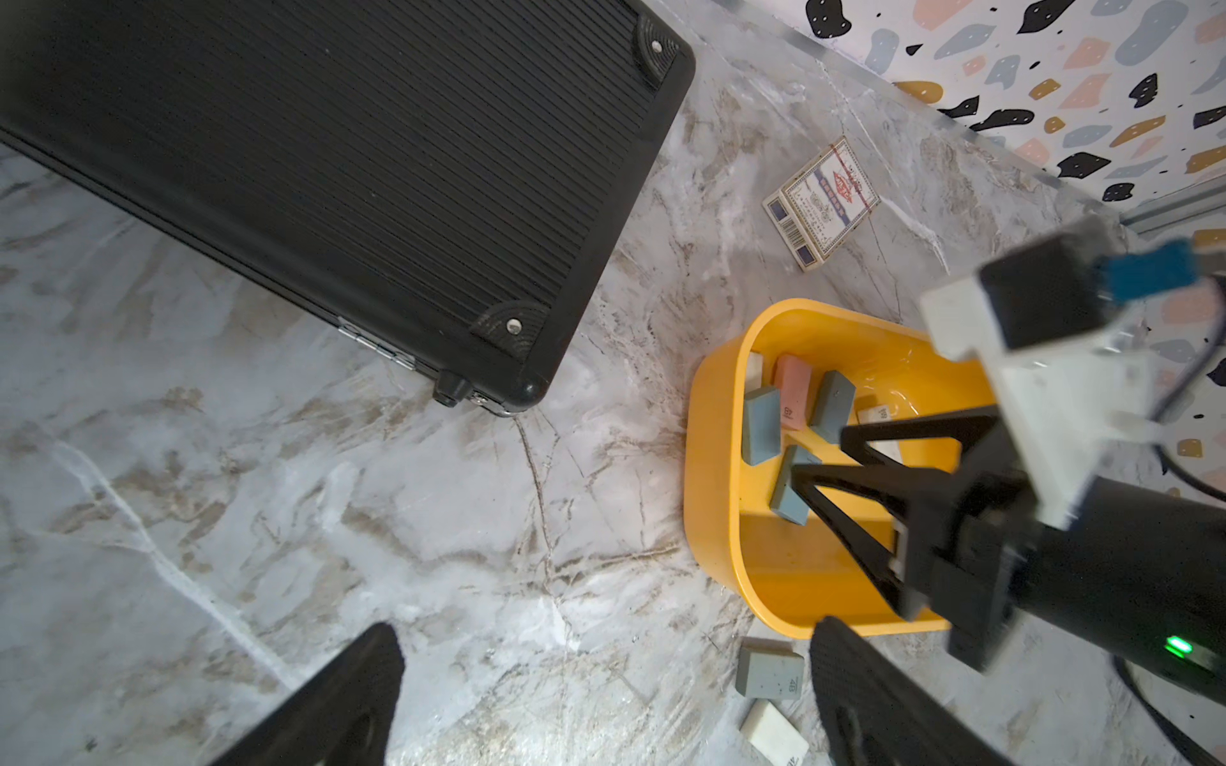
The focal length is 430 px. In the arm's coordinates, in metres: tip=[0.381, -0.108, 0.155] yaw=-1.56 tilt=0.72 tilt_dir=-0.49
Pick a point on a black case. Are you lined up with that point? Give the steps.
Black case: pixel (331, 166)
Where the gripper would land if lowered vertically: (500, 541)
Gap right in the image ≈ -0.076 m
Gap up in the image ≈ 0.140 m
Image right, in the arm's axes = (cos(yaw), sin(yaw)) = (cos(-1.56), sin(-1.56)) = (0.011, -1.000)
Image up, in the arm's axes = (-sin(yaw), cos(yaw)) = (1.000, 0.011)
Move = gap right × image right + gap up × image up = -0.076 × (0.011, -1.000) + 0.140 × (1.000, 0.011) = (0.139, 0.078) m
New position = tip + move = (0.381, -0.108) + (0.139, 0.078) = (0.520, -0.030) m
Length of the move = √(0.139² + 0.078²) = 0.159 m
Lined up (within 0.02 m)? 0.159 ≥ 0.02, so no
